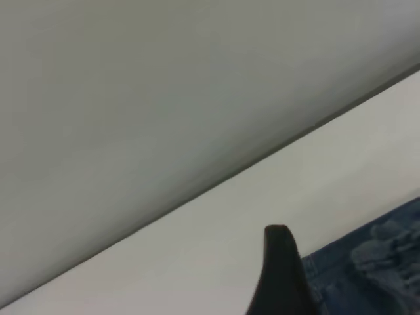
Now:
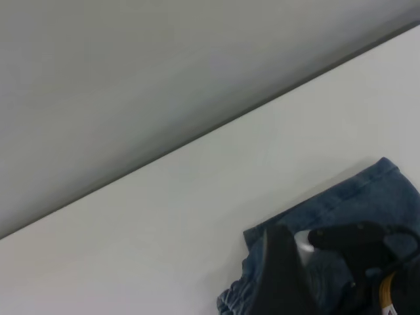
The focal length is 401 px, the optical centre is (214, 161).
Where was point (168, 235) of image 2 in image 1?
[220, 268]
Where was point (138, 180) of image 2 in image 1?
[187, 214]
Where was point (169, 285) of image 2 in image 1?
out of view
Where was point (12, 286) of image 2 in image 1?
out of view
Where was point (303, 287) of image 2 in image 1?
on the gripper
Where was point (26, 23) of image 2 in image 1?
[82, 81]
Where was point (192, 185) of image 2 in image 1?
[239, 216]
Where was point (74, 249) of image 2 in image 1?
[131, 285]
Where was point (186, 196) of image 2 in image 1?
[234, 228]
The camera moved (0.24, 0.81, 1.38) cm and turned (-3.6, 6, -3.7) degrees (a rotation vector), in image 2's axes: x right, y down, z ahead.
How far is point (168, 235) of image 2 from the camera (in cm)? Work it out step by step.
Match in image 1: (220, 268)
Lens distortion: small
Without the rotation = (220, 268) rotated by (3.6, -6, 3.7) degrees = (172, 241)
Disparity in y = 241 - 235 = 6 px, too small to triangulate
Depth ≈ 45.2 cm
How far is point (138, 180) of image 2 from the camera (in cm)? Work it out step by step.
Match in image 1: (187, 214)
Lens distortion: small
Without the rotation = (187, 214) rotated by (3.6, -6, 3.7) degrees = (142, 186)
Disparity in y = 186 - 180 = 6 px, too small to triangulate
Depth ≈ 48.7 cm
